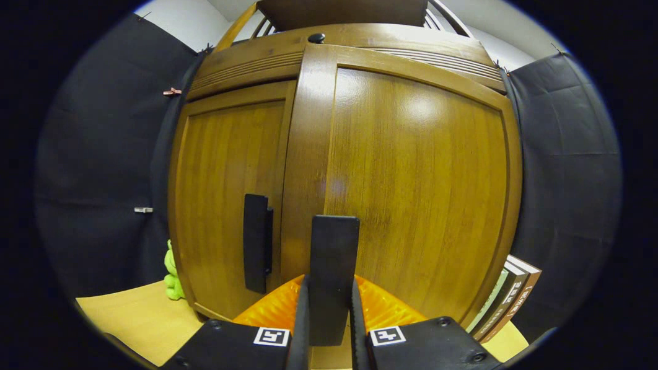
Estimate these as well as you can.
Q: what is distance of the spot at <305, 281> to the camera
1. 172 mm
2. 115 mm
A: 2.
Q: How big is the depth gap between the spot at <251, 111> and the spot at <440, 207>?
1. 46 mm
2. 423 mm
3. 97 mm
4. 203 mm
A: 3.
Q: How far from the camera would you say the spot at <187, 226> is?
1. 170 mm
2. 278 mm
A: 2.
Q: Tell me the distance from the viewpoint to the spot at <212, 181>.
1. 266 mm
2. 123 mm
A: 1.
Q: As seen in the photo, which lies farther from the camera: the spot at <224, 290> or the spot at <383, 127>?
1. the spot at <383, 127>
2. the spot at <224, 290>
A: 2.
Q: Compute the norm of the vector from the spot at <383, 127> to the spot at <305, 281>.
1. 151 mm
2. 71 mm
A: 1.
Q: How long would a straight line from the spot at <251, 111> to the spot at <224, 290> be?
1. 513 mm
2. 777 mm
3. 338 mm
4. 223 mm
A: 3.
